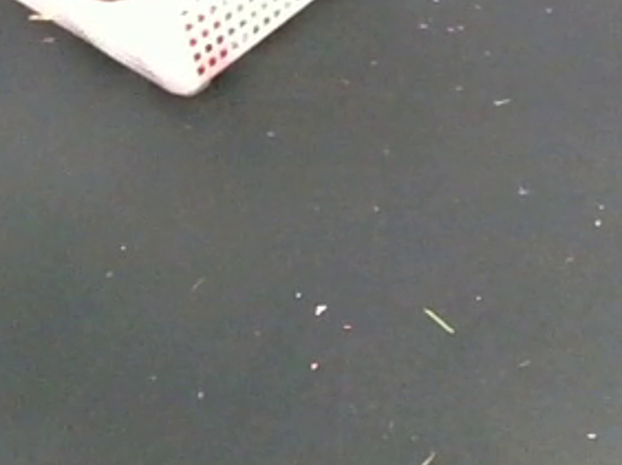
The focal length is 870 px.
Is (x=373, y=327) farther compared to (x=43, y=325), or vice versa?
(x=43, y=325)

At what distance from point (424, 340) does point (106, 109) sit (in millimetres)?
323

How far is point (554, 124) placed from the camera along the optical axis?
1.731ft

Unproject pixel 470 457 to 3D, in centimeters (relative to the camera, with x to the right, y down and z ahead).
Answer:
(7.6, 10.6, 39.9)

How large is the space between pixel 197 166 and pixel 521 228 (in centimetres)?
22.1

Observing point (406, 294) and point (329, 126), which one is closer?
point (406, 294)

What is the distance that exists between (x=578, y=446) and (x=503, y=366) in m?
0.06

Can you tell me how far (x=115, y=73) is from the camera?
0.68 meters

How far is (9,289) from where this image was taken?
0.55 meters

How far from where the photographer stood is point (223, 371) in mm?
469

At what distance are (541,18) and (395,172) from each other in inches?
6.40

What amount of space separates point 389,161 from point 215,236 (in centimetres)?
11.7

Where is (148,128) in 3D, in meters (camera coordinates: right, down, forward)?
(-0.112, -0.071, 0.623)

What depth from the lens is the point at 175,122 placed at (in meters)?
0.62

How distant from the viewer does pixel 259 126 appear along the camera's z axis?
1.948 feet

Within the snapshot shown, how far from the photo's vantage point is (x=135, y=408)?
0.47m

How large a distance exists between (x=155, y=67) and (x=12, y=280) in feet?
0.56

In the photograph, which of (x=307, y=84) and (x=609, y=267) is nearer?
(x=609, y=267)

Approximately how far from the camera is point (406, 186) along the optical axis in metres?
0.53

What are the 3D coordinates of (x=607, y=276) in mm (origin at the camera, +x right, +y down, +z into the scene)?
(156, 23, 447)

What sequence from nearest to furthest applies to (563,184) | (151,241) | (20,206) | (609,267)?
(609,267) < (563,184) < (151,241) < (20,206)

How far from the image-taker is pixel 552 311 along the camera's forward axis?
17.36 inches

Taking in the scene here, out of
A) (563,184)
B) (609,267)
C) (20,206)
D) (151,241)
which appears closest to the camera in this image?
(609,267)
